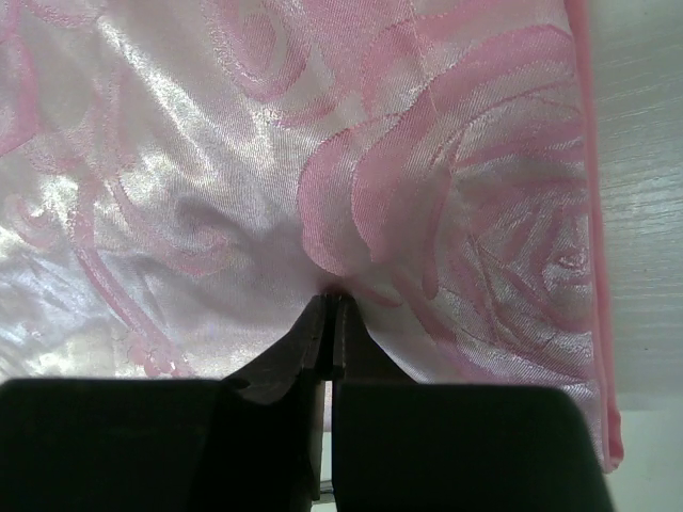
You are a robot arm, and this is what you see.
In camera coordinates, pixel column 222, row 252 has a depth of 143 millimeters.
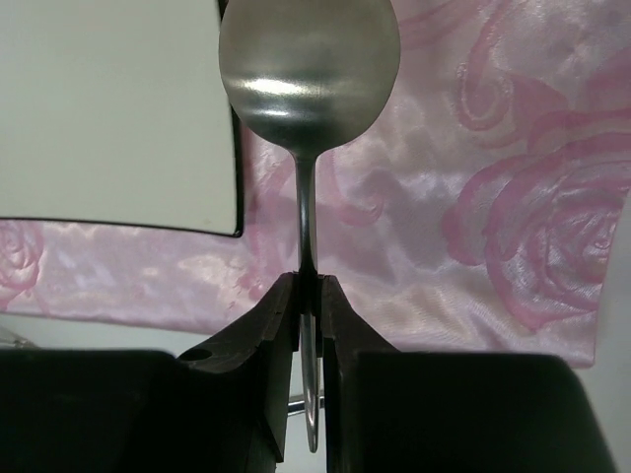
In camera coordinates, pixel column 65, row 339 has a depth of 317 millimeters.
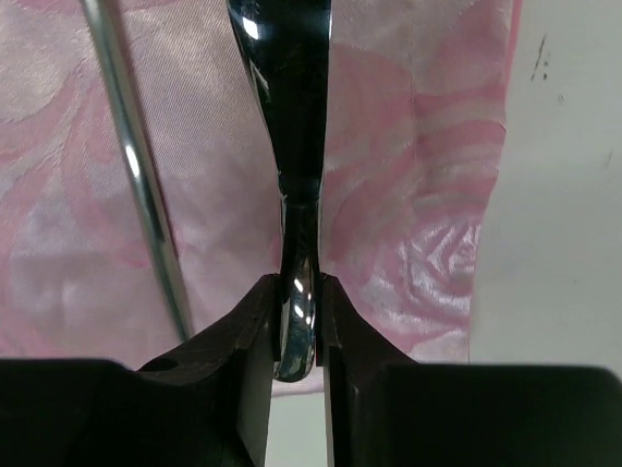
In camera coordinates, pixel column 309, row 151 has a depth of 113 millimeters.
